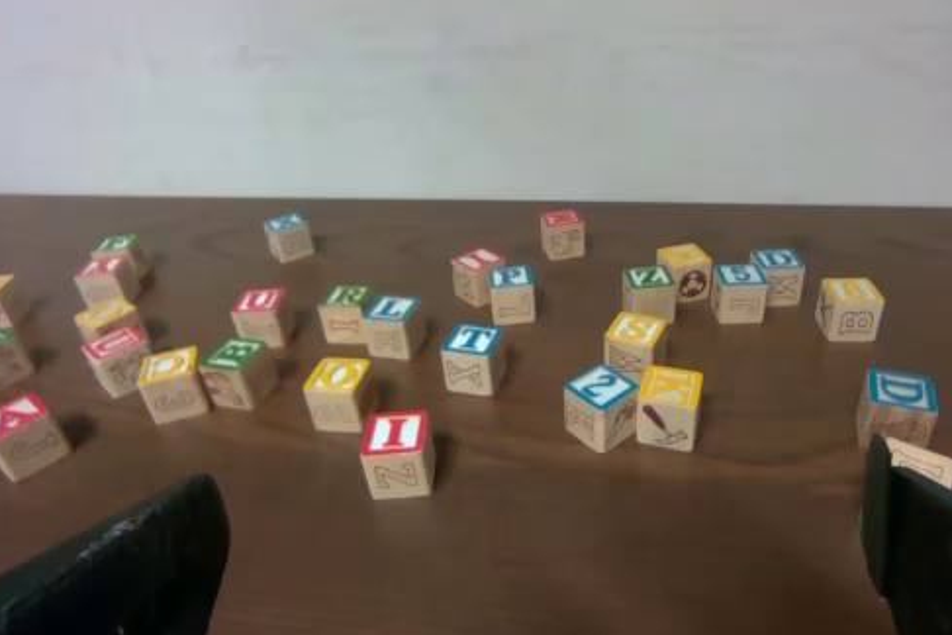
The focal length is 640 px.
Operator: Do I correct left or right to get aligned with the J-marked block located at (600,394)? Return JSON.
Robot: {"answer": "right"}
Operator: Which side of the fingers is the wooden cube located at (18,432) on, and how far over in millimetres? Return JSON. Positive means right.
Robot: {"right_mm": -272}
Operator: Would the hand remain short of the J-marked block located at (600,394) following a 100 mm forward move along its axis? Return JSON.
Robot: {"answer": true}
